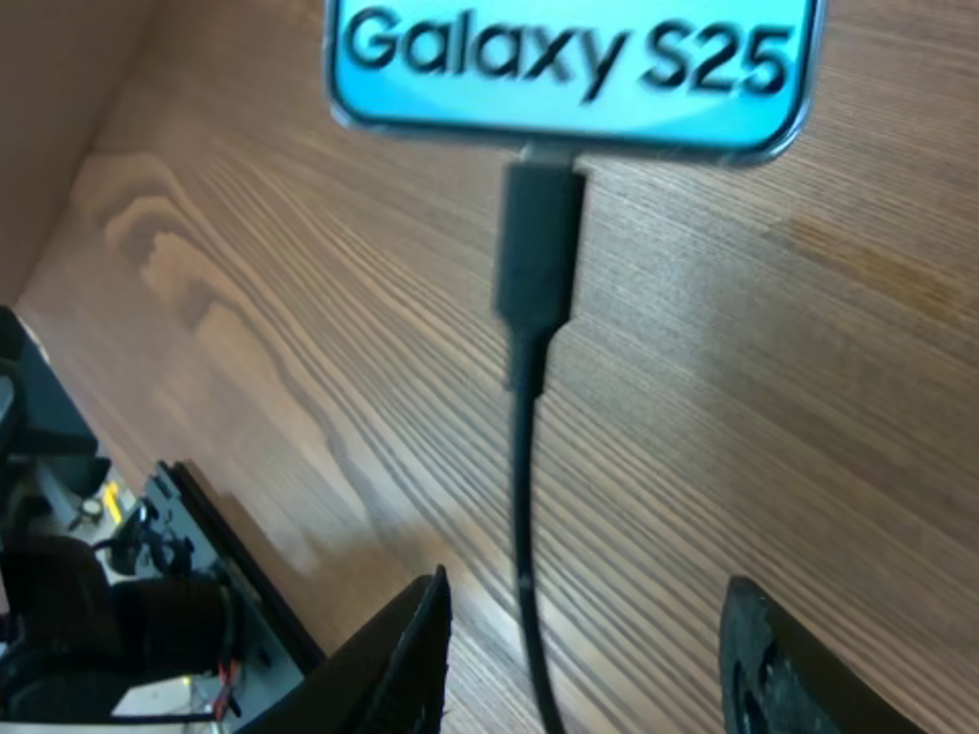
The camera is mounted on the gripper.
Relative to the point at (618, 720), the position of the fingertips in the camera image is higher.
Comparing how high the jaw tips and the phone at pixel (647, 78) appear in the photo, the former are lower.
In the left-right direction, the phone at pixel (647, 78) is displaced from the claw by 0.8 cm to the right.
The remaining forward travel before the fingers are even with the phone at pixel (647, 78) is 2.5 cm.
